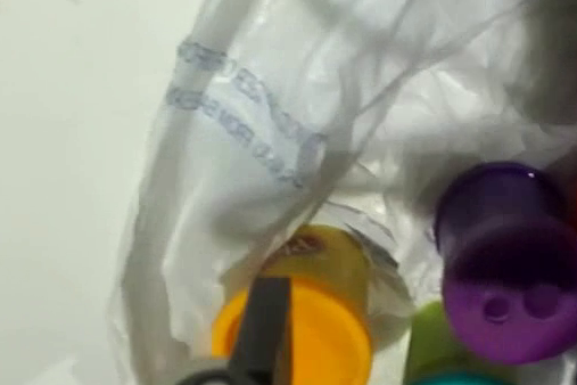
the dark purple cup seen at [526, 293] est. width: 1.6 inches
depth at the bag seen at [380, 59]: 8.9 inches
